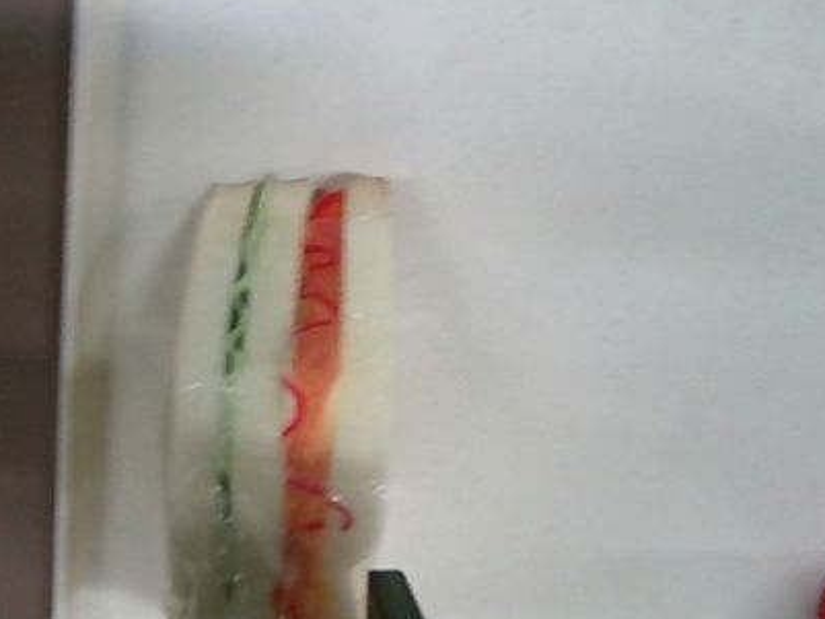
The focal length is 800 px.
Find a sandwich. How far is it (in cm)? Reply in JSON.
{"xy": [280, 469], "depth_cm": 15.5}
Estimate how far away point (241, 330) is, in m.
0.161
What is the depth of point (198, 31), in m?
0.199
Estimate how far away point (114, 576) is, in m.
0.253
